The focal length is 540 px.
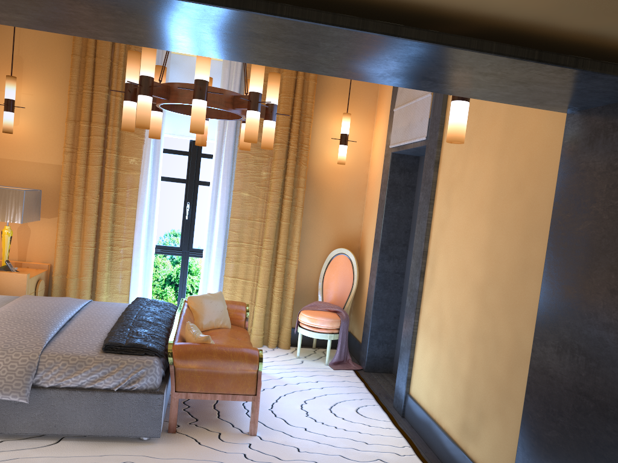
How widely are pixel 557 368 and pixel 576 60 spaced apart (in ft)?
3.98

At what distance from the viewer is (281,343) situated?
573 cm

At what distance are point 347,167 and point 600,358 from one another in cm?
417

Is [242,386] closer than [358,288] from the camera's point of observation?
Yes

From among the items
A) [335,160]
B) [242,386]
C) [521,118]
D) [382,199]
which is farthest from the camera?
[335,160]

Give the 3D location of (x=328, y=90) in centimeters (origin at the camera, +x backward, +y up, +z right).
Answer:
(-576, 164, 21)

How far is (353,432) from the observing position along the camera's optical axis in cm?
382

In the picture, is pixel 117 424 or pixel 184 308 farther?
pixel 184 308

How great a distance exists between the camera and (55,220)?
541cm

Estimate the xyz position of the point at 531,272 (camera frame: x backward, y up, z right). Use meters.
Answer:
(-2.78, -0.16, 1.16)

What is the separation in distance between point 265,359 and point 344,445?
183 centimetres

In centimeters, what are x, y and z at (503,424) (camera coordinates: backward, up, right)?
(-291, -99, 106)

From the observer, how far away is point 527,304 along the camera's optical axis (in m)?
2.80

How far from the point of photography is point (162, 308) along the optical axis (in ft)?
14.6

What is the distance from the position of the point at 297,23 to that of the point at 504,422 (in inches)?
93.8

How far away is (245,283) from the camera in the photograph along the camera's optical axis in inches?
223

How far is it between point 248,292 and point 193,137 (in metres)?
1.78

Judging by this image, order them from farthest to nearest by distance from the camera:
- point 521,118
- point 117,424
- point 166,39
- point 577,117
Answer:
point 117,424 > point 521,118 > point 577,117 > point 166,39

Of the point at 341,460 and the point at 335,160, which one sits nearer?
the point at 341,460

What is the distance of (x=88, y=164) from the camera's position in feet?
17.2

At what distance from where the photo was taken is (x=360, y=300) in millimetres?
5776

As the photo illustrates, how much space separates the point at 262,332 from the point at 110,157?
2.35 meters

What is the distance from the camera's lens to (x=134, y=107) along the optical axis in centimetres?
363
